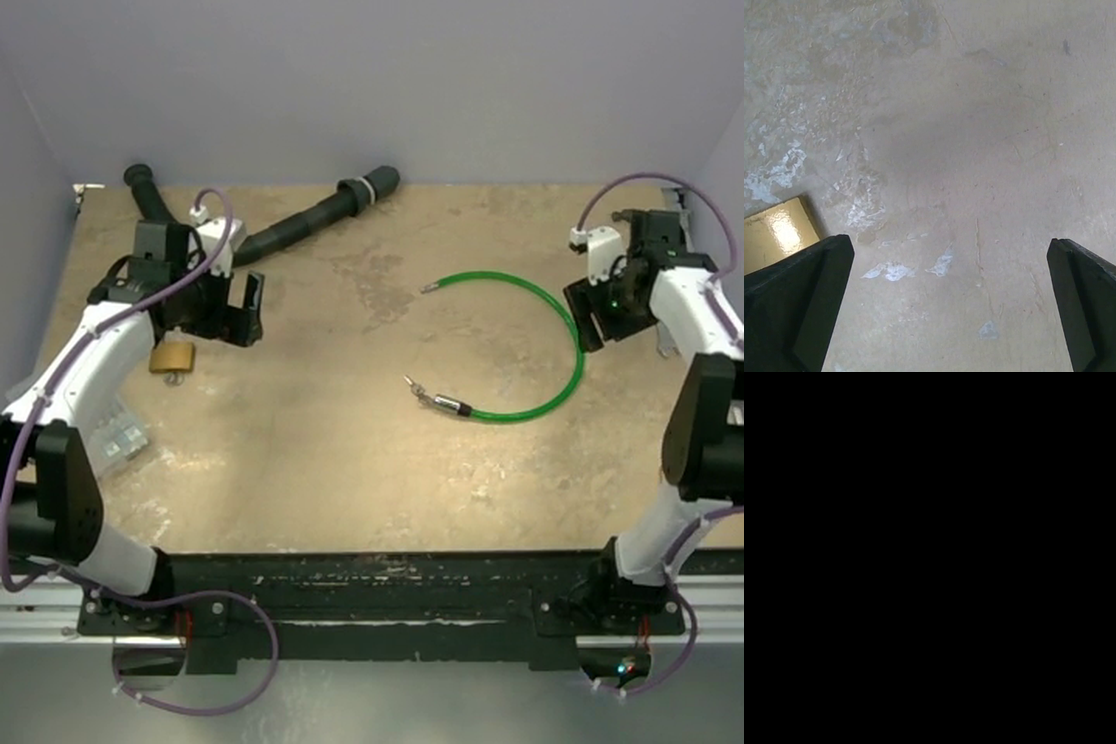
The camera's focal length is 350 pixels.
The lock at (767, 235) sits 25.7 centimeters from the camera.
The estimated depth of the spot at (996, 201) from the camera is 27.2 centimeters.
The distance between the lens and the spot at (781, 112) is 26.2 centimeters.
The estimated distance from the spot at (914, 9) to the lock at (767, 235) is 19.1 centimeters.
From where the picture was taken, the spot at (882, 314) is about 28.3 centimeters away.
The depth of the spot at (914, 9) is 25.3 centimeters.
